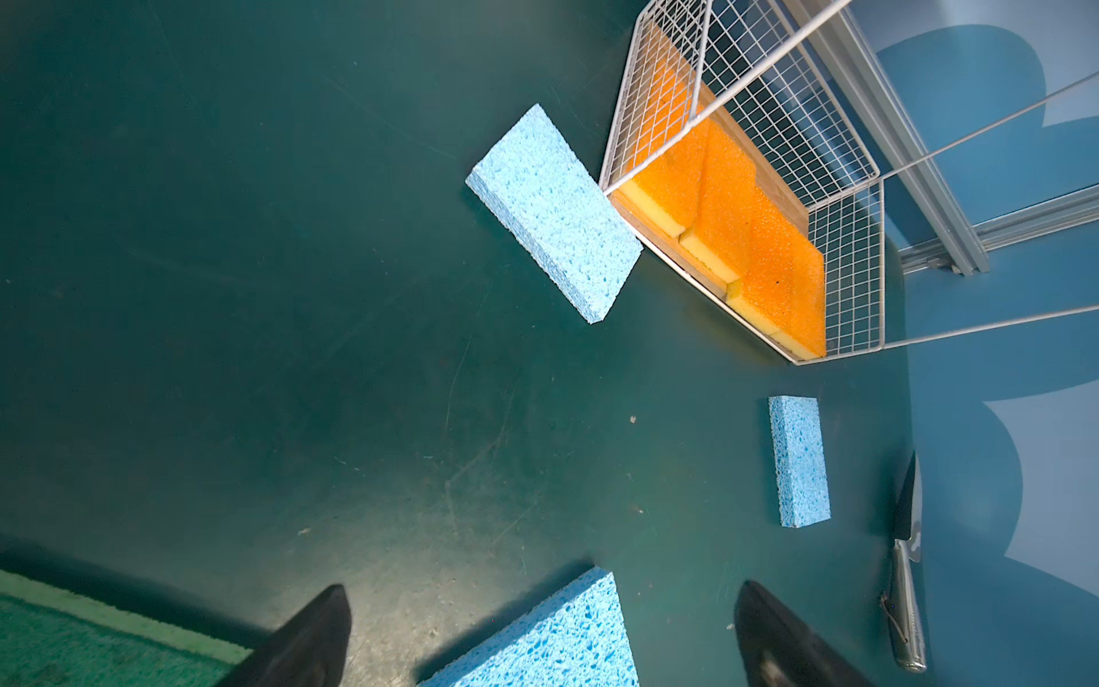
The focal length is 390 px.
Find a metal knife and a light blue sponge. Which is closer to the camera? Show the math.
Metal knife: at (898, 602), depth ≈ 46.0 cm
Light blue sponge: at (532, 182), depth ≈ 23.7 cm
Depths: 23.7 < 46.0
Closer: light blue sponge
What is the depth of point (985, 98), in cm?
45.3
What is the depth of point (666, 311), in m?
0.314
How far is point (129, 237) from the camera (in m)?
0.148
